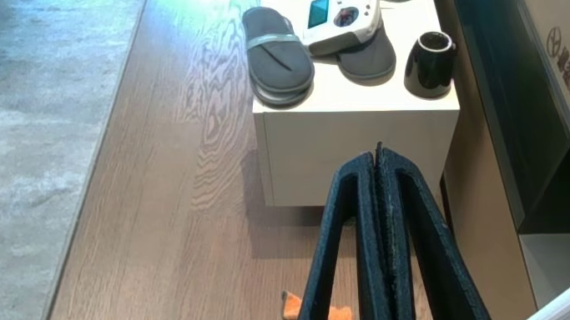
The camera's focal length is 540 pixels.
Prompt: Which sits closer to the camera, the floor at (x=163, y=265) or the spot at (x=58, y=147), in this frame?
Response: floor at (x=163, y=265)

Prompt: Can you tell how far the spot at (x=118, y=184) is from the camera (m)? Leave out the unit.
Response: 1.40

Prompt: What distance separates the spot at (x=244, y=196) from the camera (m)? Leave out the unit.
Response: 1.36

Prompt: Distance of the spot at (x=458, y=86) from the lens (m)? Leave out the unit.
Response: 1.16

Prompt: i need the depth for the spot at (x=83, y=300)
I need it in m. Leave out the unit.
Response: 1.20

